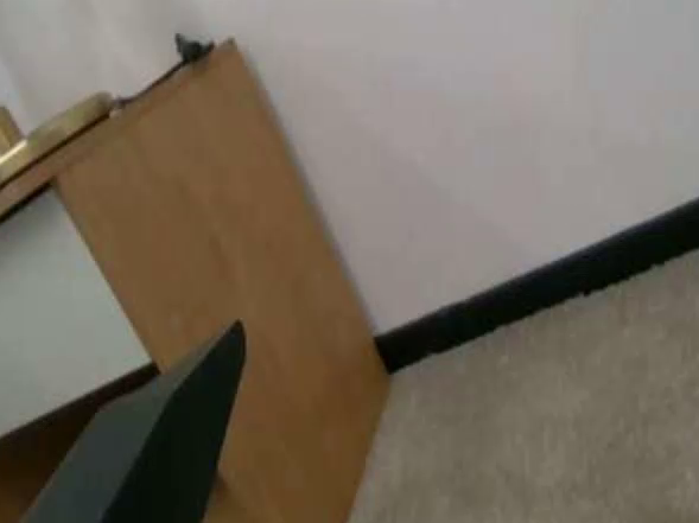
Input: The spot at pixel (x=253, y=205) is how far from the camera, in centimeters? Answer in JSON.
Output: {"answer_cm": 71.4}
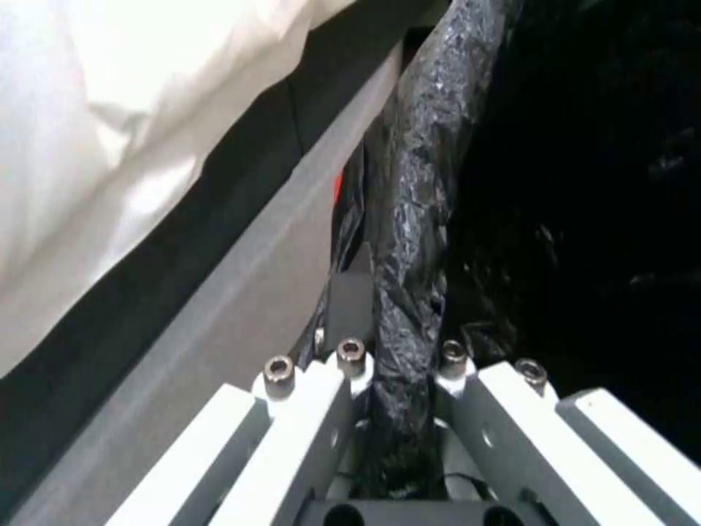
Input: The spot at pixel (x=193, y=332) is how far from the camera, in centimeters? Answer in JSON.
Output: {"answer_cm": 31.5}
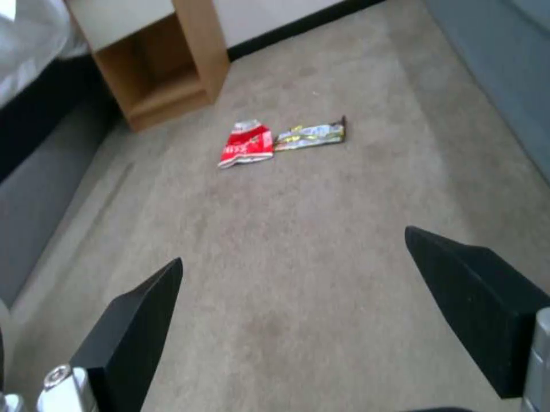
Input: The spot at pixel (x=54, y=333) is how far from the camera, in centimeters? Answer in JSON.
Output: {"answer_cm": 62.6}
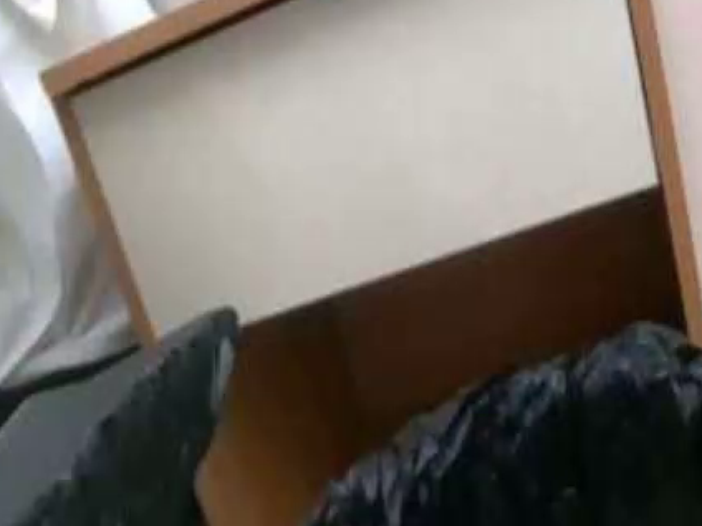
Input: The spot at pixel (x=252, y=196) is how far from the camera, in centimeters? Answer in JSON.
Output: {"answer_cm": 54.9}
